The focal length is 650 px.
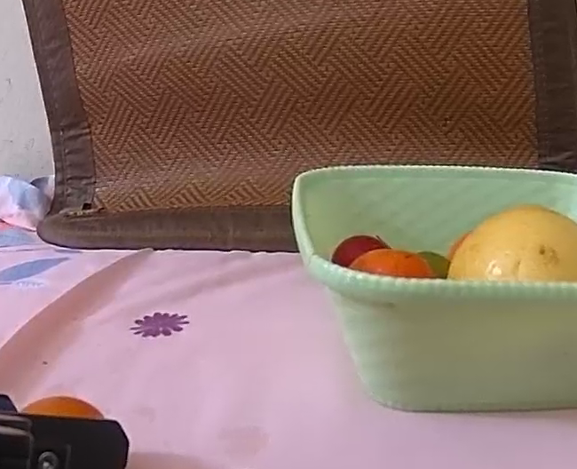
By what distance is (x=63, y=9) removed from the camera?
46.3 cm

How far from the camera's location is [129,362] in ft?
0.836

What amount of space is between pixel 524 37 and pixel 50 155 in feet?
1.217

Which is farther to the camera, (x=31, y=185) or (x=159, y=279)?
(x=31, y=185)

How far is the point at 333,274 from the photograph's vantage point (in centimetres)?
19.6

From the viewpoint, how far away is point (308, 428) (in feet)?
0.688

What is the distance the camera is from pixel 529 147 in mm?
421

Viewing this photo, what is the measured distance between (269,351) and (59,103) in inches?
12.70

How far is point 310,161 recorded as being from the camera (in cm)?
46.0

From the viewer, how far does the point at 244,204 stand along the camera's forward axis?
0.418 metres

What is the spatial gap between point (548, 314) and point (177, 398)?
0.130 m

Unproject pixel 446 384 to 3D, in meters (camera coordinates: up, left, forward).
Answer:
(-0.047, -0.052, 0.208)

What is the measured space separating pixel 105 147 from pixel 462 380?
366 mm

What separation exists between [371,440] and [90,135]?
37.1cm

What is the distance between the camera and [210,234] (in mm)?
404

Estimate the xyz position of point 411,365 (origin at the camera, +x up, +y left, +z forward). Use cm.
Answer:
(-4.1, -4.0, 20.6)

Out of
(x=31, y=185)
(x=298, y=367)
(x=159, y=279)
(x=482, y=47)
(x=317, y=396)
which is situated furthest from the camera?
(x=31, y=185)

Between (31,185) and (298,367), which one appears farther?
(31,185)

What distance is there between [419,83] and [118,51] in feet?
0.699

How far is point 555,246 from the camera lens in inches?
7.99

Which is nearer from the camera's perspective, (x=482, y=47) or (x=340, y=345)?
(x=340, y=345)

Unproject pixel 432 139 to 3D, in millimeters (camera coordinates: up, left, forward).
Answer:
(66, -97, 438)

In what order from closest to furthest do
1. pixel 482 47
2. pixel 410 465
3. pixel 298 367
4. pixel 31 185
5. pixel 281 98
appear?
pixel 410 465
pixel 298 367
pixel 482 47
pixel 281 98
pixel 31 185
